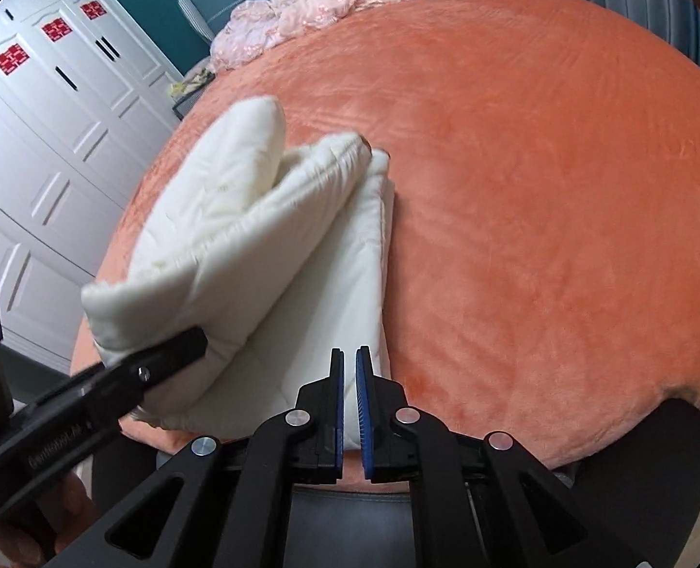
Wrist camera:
the surface at 427,308 depth from viewpoint (cm): 23
the surface at 469,42 to the surface at 375,347 straight line (cm): 63
the surface at 469,42 depth value (cm): 43
range offset the surface at 474,142 behind the surface at 516,404 (cm): 12
